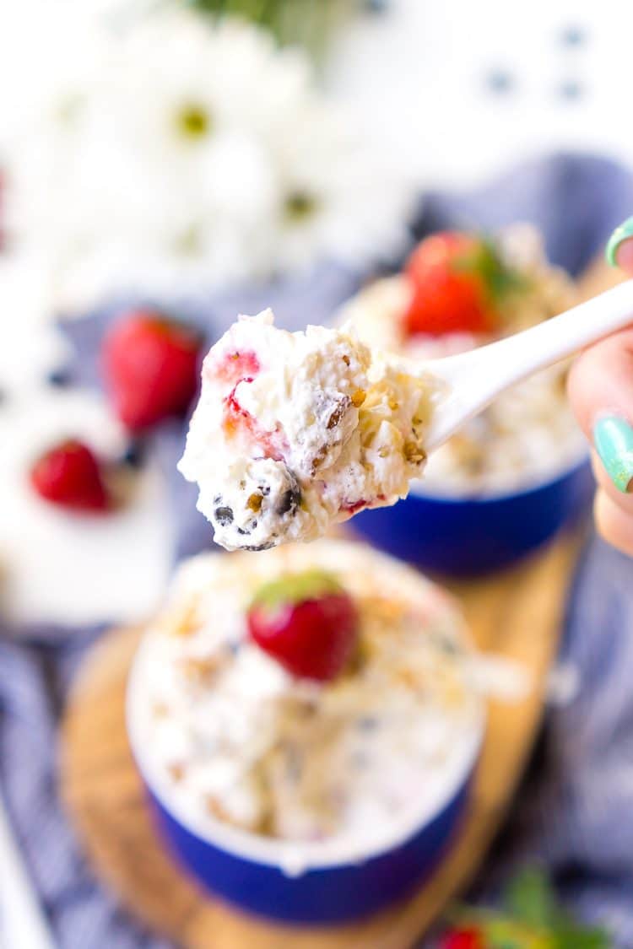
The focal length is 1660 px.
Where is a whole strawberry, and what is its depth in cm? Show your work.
Location: (150, 367)
Edges: (146, 427), (154, 312)
Span in the image = √((154 - 146)² + (427 - 312)²) = 115 px
Real span ≈ 4.0 cm
Depth = focal length · real span / span in the image = 1660 · 4.0 / 115 = 57.7 cm
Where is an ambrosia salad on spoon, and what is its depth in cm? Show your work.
Location: (300, 433)
Edges: (186, 477), (436, 381)
Span in the image = √((436 - 186)² + (477 - 381)²) = 268 px
Real span ≈ 5.2 cm
Depth = focal length · real span / span in the image = 1660 · 5.2 / 268 = 32.2 cm
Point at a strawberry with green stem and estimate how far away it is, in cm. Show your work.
Location: (457, 286)
Edges: (403, 316), (505, 263)
Span in the image = √((505 - 403)² + (316 - 263)²) = 115 px
Real span ≈ 3.6 cm
Depth = focal length · real span / span in the image = 1660 · 3.6 / 115 = 52.0 cm
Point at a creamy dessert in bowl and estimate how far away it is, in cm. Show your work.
Location: (305, 726)
Edges: (284, 547), (330, 919)
Span in the image = √((330 - 284)² + (919 - 547)²) = 375 px
Real span ≈ 9.6 cm
Depth = focal length · real span / span in the image = 1660 · 9.6 / 375 = 42.5 cm
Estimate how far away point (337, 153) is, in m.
0.591
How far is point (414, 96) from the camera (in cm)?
72.4
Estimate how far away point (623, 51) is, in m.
0.718
